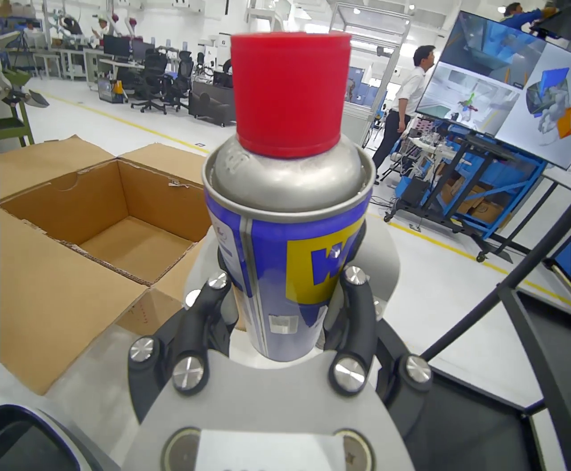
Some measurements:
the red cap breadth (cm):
3.3
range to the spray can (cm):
6.7
